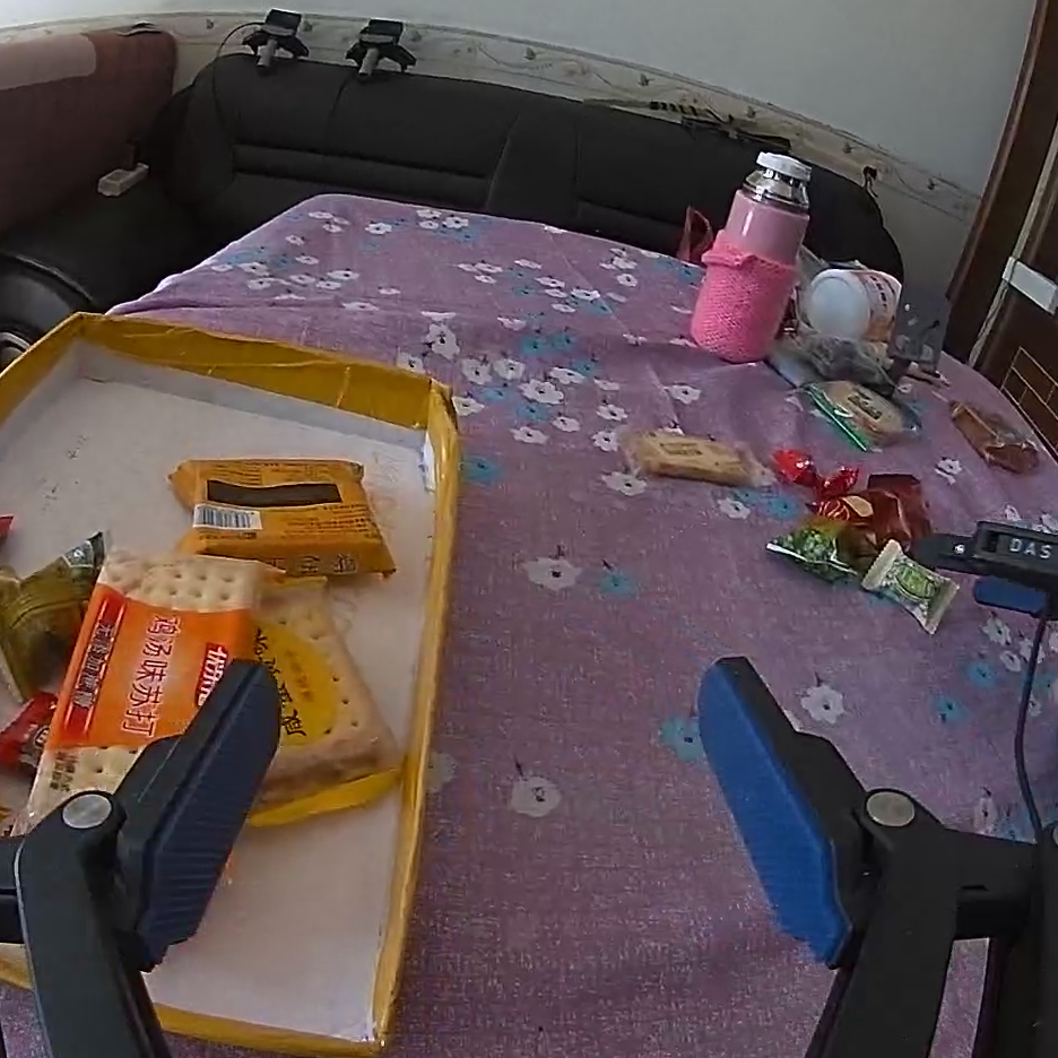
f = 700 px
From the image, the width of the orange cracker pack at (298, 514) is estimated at 77 millimetres.
